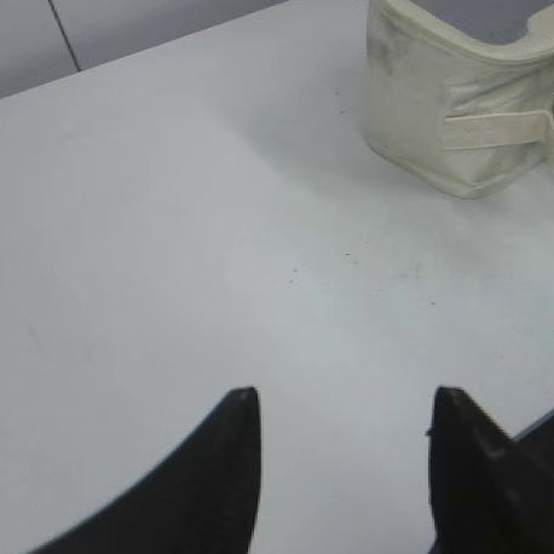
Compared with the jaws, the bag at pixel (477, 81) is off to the right.
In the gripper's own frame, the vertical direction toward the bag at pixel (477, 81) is up.
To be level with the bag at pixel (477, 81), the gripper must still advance 12.1 inches.
